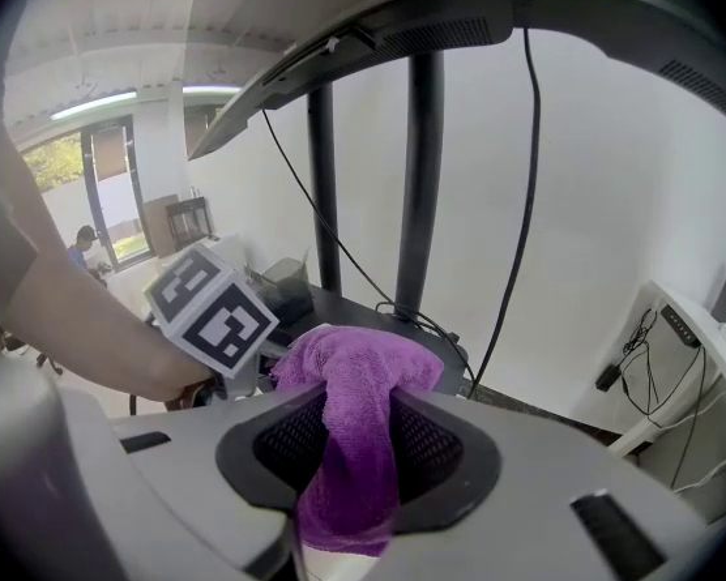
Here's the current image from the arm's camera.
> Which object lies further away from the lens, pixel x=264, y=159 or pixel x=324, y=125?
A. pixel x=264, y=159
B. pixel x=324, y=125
A. pixel x=264, y=159
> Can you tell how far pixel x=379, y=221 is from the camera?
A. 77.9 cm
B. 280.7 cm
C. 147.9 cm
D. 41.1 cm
A. 77.9 cm
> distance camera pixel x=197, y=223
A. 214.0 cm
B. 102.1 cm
A. 214.0 cm
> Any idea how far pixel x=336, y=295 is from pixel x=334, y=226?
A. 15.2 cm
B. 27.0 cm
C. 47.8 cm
A. 15.2 cm
